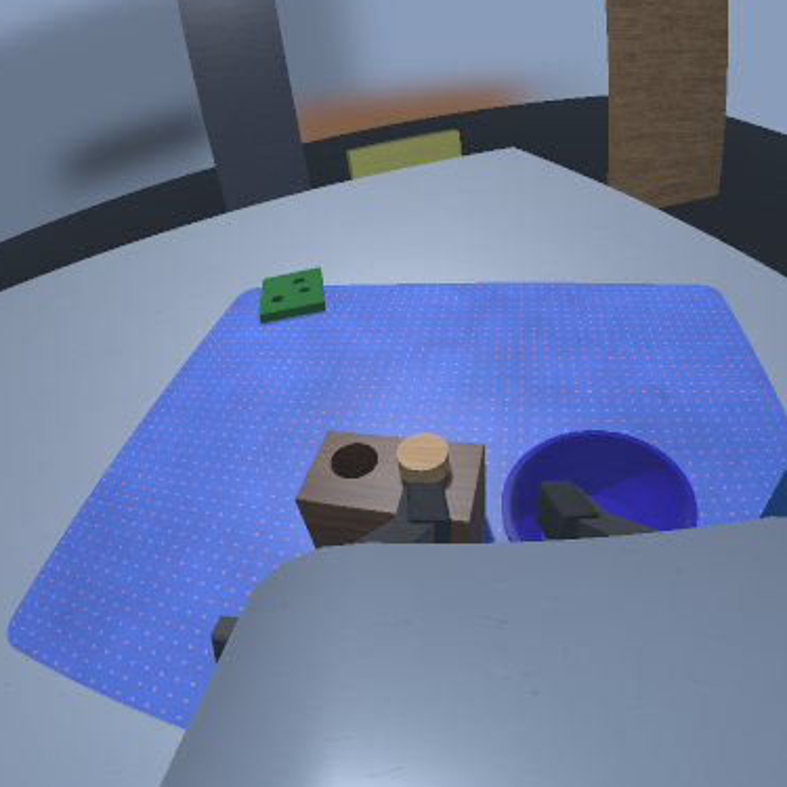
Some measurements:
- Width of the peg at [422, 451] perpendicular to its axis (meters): 0.020
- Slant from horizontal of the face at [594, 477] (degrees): 46
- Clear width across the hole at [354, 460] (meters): 0.020
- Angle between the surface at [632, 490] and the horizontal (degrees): 46
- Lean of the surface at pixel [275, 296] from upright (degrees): 90
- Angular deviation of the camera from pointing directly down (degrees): 50
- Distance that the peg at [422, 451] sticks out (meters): 0.009
